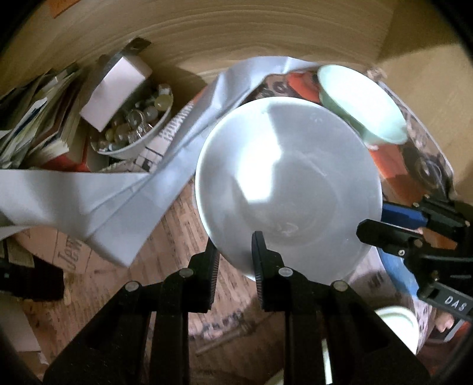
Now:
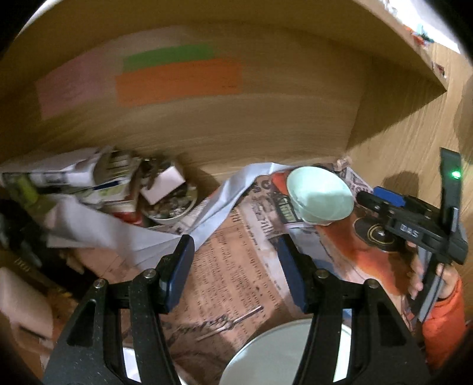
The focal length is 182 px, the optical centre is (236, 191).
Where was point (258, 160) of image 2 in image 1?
[268, 51]
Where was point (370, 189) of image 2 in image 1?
[411, 114]
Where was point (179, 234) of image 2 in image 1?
[148, 171]
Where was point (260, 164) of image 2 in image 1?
[270, 58]
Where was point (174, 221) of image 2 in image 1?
[138, 151]
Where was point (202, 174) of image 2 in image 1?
[184, 75]
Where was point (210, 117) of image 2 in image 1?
out of view
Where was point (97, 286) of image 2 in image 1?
on the gripper
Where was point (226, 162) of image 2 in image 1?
[218, 54]
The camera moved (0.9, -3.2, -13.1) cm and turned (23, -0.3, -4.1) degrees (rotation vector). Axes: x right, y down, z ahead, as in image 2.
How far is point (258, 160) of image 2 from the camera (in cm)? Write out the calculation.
In image 1: (268, 51)
Lens distortion: too large to triangulate
Depth by eye ≈ 39.4 cm
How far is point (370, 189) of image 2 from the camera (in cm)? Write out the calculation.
In image 1: (411, 114)
Lens distortion: too large to triangulate
Depth by eye ≈ 36.7 cm
